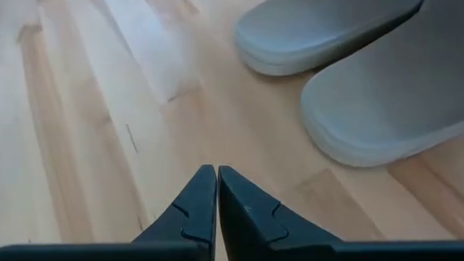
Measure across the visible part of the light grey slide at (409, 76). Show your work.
Actual span ≈ 8.5 cm
Opposite edges: (379, 39), (455, 135)
Apparent span = sqrt((455 - 379)^2 + (135 - 39)^2) = 122 px
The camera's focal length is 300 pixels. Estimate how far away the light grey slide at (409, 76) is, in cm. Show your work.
Depth = focal length * actual span / apparent span = 300 * 8.5 / 122 = 20.9 cm
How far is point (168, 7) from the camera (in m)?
0.350
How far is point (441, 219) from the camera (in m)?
0.182
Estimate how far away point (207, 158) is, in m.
0.241
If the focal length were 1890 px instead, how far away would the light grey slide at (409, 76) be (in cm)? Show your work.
Depth = focal length * actual span / apparent span = 1890 * 8.5 / 122 = 131.7 cm
